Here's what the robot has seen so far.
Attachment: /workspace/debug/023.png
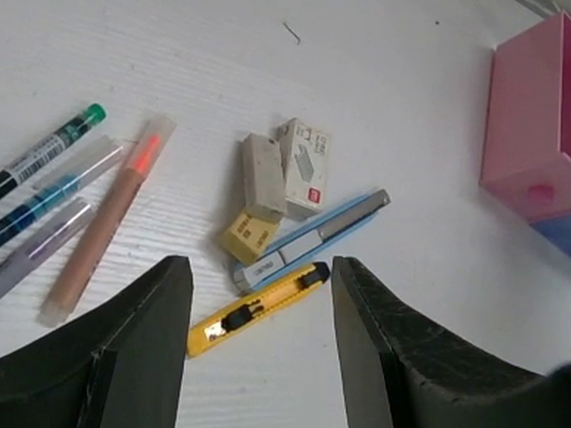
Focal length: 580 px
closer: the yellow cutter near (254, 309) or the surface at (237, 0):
The yellow cutter near (254, 309).
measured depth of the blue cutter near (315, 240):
0.35 m.
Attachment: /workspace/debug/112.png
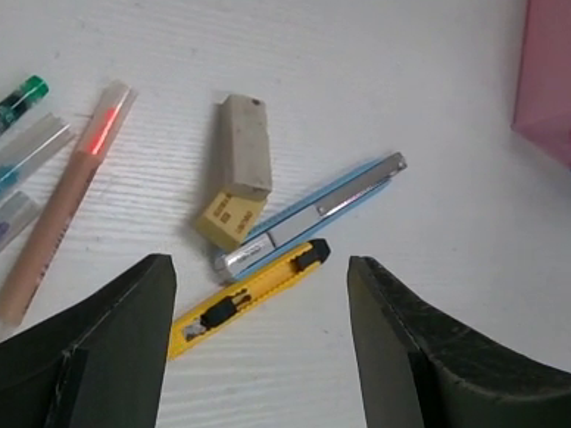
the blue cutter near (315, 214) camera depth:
0.31 m.
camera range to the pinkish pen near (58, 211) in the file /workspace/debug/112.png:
0.23 m.
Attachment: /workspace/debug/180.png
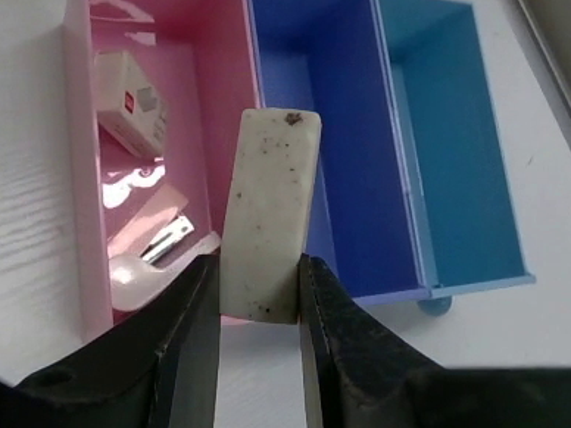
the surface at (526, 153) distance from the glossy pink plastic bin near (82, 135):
0.33 m.
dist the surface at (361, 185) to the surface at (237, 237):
0.18 m.
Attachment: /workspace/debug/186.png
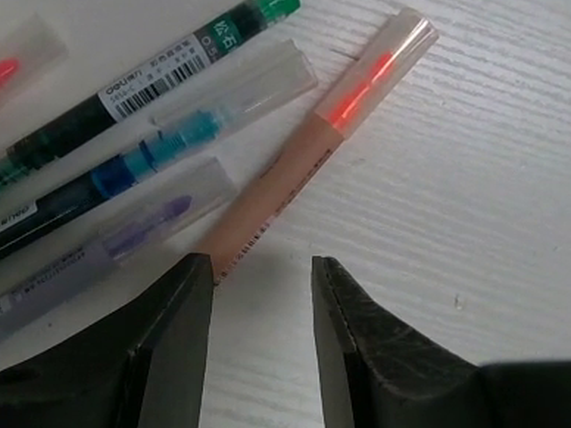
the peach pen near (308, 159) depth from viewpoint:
0.16 m.
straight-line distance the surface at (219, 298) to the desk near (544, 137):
0.11 m.
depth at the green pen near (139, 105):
0.15 m.
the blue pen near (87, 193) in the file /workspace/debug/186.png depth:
0.15 m.
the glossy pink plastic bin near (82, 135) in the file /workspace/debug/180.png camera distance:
0.24 m.
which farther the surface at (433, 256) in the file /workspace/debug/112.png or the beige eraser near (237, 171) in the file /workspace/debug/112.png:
The surface at (433, 256) in the file /workspace/debug/112.png.
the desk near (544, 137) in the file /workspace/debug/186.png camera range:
0.17 m.
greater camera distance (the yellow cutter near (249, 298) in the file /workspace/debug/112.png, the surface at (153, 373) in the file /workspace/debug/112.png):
The yellow cutter near (249, 298) in the file /workspace/debug/112.png.
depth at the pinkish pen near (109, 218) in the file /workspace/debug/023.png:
0.27 m.
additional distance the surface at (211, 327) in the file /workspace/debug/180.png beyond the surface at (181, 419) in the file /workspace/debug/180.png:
0.03 m.
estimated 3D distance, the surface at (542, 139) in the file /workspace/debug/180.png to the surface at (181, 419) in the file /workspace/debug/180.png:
0.43 m.
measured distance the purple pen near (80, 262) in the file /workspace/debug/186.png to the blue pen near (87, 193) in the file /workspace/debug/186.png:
0.02 m.
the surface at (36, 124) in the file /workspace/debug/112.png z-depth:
0.24 m.
